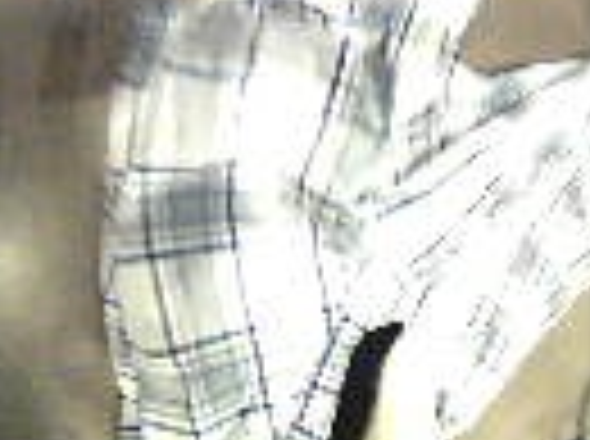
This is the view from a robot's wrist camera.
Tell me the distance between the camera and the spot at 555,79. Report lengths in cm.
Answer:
17.3 cm or so.
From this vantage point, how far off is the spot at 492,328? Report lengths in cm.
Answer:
The camera is 19.2 cm from the spot at 492,328.
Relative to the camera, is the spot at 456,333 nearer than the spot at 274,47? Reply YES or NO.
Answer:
NO
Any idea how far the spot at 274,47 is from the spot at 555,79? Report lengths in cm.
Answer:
18.7 cm
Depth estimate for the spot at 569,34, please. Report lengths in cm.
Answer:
Somewhere near 19.3 cm.
